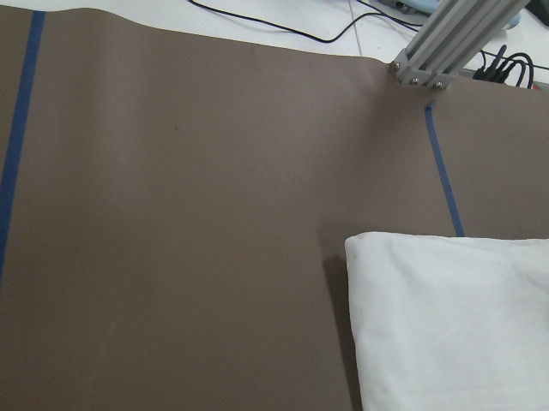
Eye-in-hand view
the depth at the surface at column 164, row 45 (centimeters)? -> ~38 cm
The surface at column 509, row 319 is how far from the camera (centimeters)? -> ~36 cm
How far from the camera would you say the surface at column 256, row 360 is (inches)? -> ~12 in
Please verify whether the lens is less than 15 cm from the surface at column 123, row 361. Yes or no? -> no
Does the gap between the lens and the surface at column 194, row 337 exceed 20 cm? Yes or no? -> yes
